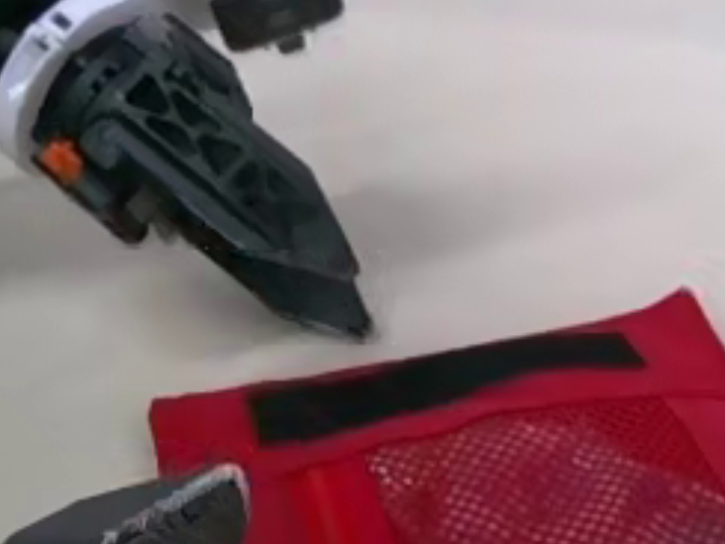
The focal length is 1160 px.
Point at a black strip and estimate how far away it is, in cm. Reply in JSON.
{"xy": [301, 411], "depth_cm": 34.7}
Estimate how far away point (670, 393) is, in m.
0.35
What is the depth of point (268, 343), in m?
0.37
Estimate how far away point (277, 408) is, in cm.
34.6
